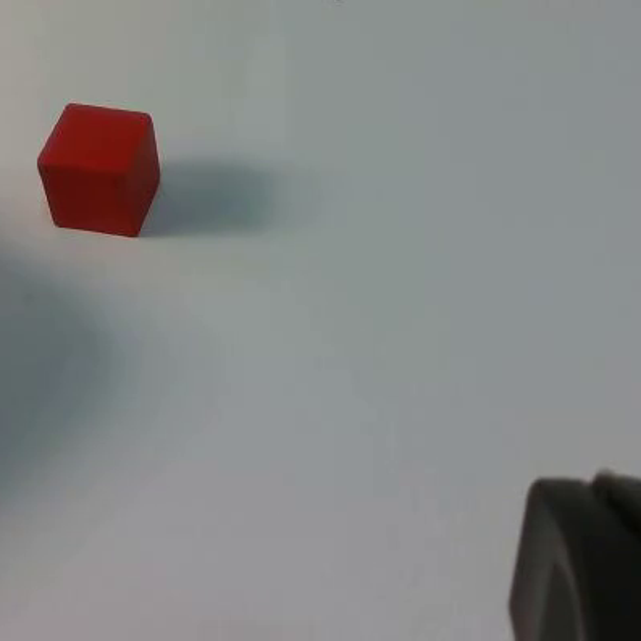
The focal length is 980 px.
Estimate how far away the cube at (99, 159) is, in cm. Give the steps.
Physical size ~ 6.7 cm
Opposite edges: (90, 230), (107, 107)
Apparent size = sqrt((107 - 90)**2 + (230 - 107)**2) = 124 px
Distance = focal length * physical size / apparent size = 980 * 6.7 / 124 = 53.0 cm
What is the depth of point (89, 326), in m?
0.498
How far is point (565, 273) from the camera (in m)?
0.501
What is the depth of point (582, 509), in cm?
10.8
